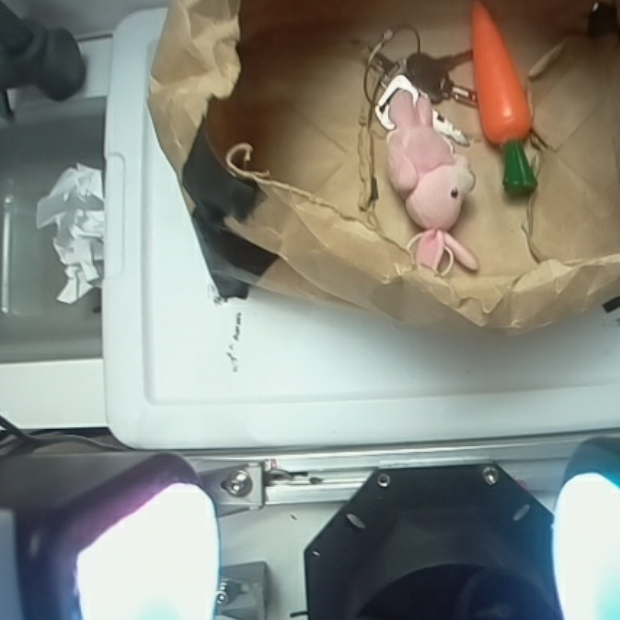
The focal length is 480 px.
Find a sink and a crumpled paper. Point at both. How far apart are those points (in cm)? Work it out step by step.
Sink: at (0, 322), depth: about 33.8 cm
Crumpled paper: at (76, 226), depth: about 32.2 cm
Offset in the image plane: about 9.7 cm
Depth offset = 33.8 - 32.2 = 1.6 cm
Distance = sqrt(offset in the image plane^2 + depth offset^2) = sqrt(9.7^2 + 1.6^2) = 9.8 cm
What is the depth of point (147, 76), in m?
0.311
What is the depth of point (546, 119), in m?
0.293
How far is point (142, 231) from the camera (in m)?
0.300
